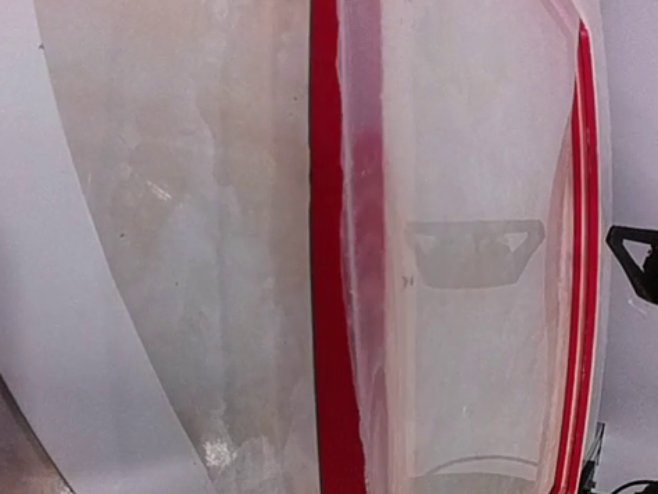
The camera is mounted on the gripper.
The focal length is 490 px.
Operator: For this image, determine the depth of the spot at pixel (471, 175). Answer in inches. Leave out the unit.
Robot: 7.5
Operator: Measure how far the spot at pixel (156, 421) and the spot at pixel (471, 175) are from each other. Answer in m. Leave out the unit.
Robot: 0.153
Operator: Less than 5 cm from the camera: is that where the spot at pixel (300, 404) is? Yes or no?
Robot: No.
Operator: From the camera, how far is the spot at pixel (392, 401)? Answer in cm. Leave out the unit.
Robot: 14.4
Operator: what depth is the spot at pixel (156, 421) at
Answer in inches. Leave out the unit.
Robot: 3.3
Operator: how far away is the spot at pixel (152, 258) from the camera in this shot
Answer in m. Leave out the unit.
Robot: 0.084
